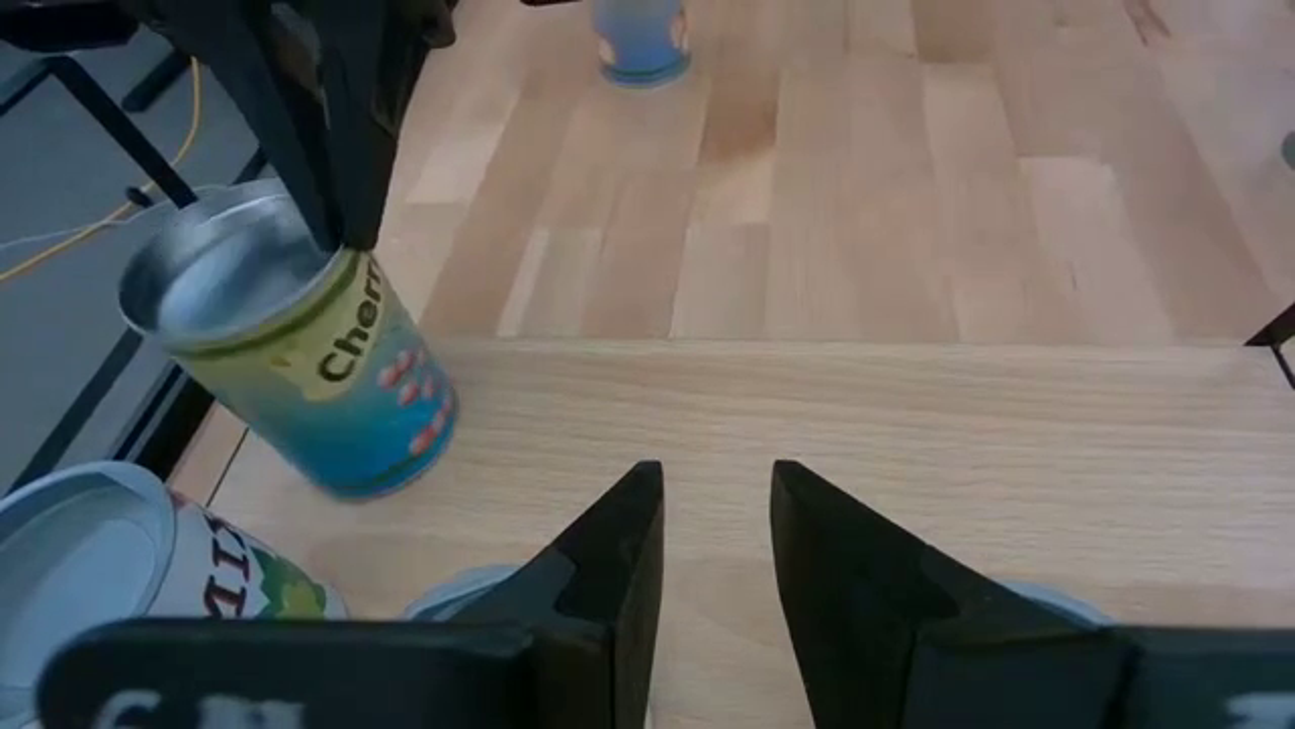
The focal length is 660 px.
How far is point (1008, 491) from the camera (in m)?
0.22
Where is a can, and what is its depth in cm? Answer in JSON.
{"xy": [276, 314], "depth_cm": 17.5}
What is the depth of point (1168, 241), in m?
0.33
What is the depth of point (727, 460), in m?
0.24
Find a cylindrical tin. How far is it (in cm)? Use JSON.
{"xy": [632, 69], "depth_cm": 46.1}
